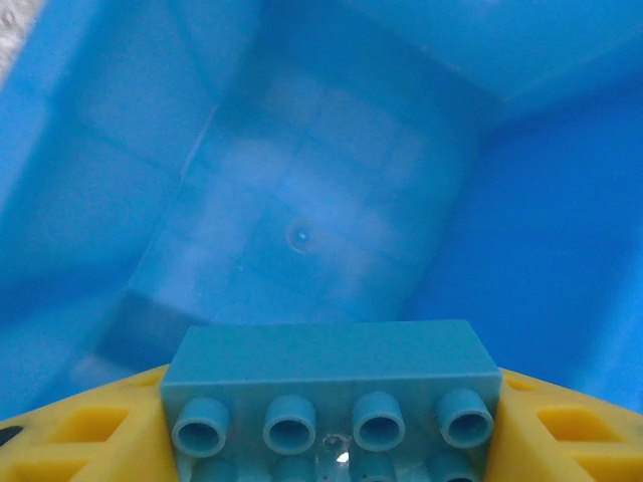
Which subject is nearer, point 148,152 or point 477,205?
point 148,152

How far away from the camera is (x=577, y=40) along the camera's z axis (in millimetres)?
146

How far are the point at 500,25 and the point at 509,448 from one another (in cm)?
15.7

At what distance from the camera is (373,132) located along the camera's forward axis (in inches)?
7.67

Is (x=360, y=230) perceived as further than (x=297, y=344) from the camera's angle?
Yes

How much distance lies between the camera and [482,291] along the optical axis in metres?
0.15

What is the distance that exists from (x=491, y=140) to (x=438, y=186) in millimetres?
36

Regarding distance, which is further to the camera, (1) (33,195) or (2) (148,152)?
(2) (148,152)

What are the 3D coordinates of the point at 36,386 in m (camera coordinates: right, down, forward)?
(-0.096, 0.048, 0.129)

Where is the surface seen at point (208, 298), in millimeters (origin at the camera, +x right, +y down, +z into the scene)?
(-56, 27, 187)

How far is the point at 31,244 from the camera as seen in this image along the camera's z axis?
86mm

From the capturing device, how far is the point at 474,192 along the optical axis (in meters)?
0.19

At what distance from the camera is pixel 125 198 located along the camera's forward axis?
0.13 m

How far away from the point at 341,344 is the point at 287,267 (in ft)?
0.39

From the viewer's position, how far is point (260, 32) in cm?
18.3

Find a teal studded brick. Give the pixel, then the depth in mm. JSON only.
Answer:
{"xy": [331, 388], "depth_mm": 68}

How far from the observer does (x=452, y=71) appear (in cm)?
19.8

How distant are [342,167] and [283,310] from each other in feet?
0.25
